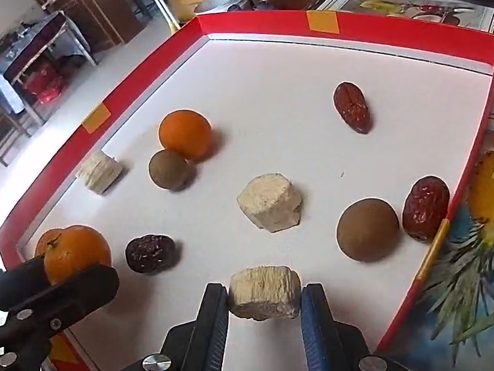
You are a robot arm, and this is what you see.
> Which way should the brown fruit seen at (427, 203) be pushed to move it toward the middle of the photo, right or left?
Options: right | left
left
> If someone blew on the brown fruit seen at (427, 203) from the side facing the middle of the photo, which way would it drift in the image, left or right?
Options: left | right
right
